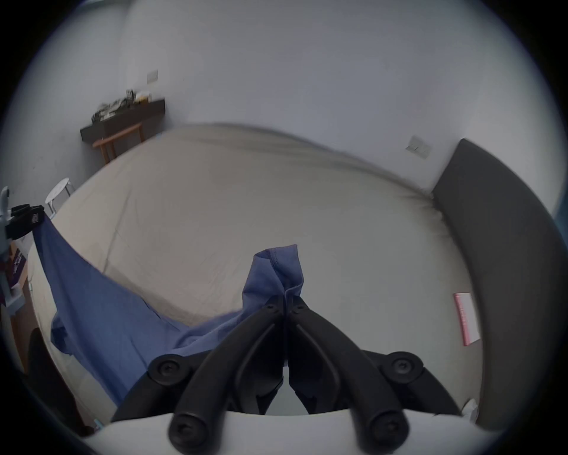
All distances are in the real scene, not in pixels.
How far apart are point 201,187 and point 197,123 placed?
0.97 m

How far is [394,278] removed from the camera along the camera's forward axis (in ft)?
1.30

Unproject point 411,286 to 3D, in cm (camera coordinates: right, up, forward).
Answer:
(37.7, -17.1, 38.5)

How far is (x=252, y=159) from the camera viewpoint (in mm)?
704

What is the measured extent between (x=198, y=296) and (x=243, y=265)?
120 mm

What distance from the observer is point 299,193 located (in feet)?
1.90

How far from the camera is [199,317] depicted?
0.873 feet

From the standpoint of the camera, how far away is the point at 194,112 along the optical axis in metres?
1.01

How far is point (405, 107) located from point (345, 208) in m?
0.83

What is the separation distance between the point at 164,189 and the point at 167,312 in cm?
42.5

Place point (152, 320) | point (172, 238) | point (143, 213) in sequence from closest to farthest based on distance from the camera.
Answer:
point (152, 320) < point (172, 238) < point (143, 213)

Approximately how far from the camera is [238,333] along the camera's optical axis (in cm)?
6.8

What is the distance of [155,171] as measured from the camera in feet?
1.82

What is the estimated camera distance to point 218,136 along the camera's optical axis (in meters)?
0.87

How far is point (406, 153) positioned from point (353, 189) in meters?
0.63

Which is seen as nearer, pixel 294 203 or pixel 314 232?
pixel 314 232

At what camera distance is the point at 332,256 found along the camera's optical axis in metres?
0.42

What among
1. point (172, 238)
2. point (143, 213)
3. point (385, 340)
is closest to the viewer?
point (385, 340)

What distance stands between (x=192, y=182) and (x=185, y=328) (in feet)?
1.58

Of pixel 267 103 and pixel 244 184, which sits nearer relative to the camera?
pixel 244 184

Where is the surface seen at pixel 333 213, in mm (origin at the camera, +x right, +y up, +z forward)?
(163, 49, 537)

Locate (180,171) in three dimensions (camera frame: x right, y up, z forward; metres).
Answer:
(-0.414, 0.226, 0.572)
